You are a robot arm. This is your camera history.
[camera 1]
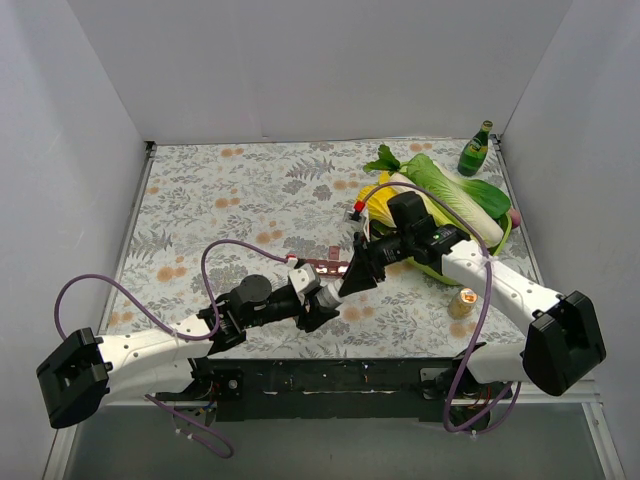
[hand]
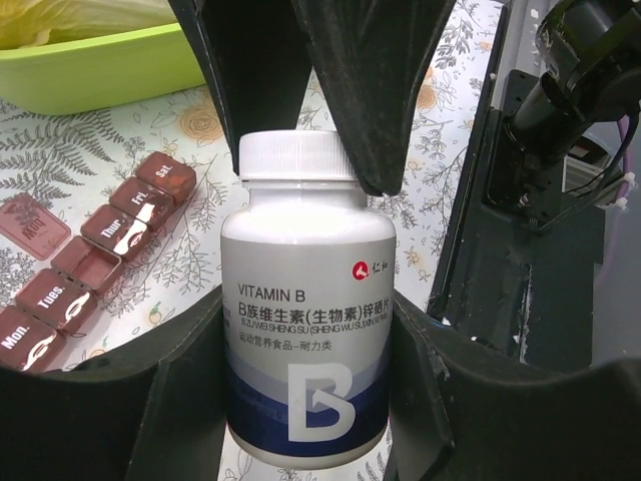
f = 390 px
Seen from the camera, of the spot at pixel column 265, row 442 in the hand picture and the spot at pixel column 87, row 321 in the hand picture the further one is the spot at pixel column 87, row 321 in the hand picture.
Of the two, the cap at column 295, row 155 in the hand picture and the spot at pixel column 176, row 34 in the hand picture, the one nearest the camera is the cap at column 295, row 155 in the hand picture.
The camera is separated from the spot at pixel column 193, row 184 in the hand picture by 306 millimeters.
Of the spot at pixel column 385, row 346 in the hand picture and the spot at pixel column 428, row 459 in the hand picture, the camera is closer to the spot at pixel column 428, row 459 in the hand picture.
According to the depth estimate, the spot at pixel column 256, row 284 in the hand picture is 95 millimeters from the camera.
